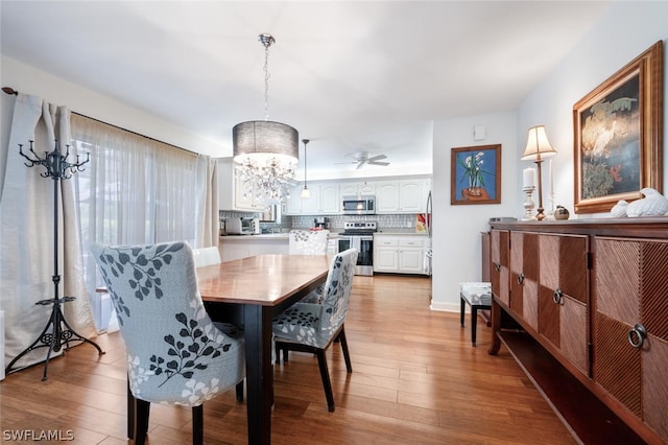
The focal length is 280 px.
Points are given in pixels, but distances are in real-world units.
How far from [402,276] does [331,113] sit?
12.8 ft

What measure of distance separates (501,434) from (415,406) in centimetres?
43

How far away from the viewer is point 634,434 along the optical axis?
1.19 m

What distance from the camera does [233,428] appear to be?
1.47m

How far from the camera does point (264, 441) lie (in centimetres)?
122

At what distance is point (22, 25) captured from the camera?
69.8 inches

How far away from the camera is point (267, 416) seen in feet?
4.06

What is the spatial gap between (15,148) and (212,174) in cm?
214

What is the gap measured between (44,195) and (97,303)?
44.6 inches

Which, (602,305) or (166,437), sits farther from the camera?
(166,437)

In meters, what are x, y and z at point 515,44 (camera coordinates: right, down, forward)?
(1.28, -1.26, 1.95)

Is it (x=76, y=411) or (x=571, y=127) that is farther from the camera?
(x=571, y=127)

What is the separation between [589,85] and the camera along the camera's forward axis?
6.00 ft

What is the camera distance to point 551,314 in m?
1.30

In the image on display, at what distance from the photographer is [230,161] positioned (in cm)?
435

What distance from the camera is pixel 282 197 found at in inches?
110

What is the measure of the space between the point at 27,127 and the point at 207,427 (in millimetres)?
2593

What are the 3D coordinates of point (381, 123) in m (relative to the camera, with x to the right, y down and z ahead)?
(0.60, -1.24, 3.46)

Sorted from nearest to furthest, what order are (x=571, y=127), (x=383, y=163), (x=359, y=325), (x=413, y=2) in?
(x=413, y=2), (x=571, y=127), (x=359, y=325), (x=383, y=163)

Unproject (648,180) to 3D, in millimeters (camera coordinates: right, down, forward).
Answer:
(1521, -204, 1334)

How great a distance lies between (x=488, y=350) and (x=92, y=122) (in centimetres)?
416

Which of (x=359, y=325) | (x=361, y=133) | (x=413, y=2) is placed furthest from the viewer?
(x=361, y=133)

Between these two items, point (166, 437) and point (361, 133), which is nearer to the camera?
point (166, 437)
